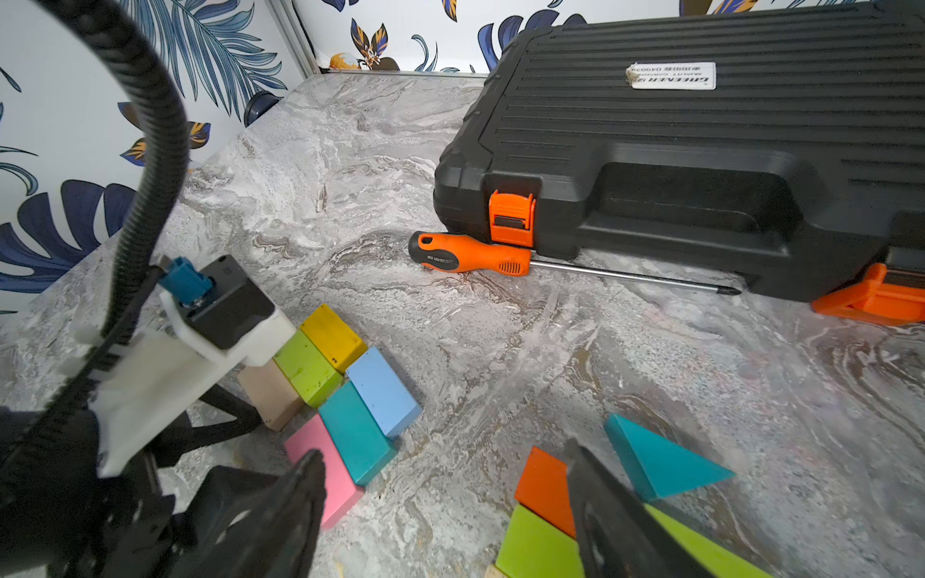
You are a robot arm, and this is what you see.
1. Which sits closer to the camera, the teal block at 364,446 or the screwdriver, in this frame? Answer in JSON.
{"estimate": "teal block"}
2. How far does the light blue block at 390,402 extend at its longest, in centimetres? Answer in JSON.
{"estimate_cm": 6.3}
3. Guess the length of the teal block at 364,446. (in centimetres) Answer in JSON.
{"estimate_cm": 6.3}
